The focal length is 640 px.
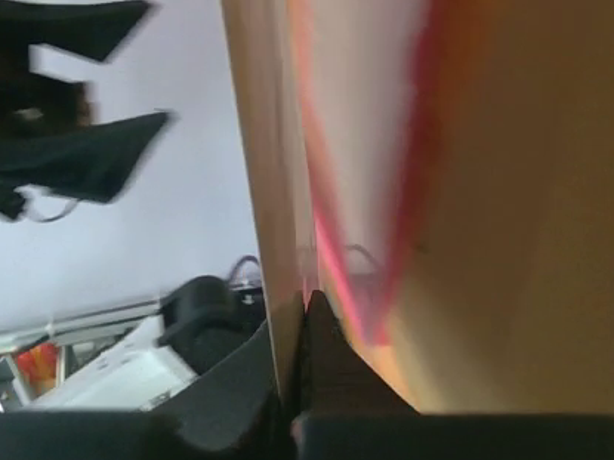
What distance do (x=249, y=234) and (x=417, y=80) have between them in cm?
68.4

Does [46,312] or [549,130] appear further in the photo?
[46,312]

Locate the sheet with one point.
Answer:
(258, 89)

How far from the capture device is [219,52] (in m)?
0.778

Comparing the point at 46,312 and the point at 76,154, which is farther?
the point at 46,312

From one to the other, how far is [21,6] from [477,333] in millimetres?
374

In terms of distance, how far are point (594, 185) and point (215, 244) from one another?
0.815 metres

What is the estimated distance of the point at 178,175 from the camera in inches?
34.54

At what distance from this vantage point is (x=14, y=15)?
438 millimetres

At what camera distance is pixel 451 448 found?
0.033 metres

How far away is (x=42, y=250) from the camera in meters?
0.900

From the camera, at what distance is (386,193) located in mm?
388

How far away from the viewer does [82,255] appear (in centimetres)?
92.3

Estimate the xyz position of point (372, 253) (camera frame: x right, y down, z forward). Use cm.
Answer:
(4.6, 1.6, 44.3)

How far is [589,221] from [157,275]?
2.793ft

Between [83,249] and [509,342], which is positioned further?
[83,249]

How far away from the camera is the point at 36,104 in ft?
1.491

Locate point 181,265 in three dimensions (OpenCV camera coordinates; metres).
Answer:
(-0.191, 0.054, 0.983)
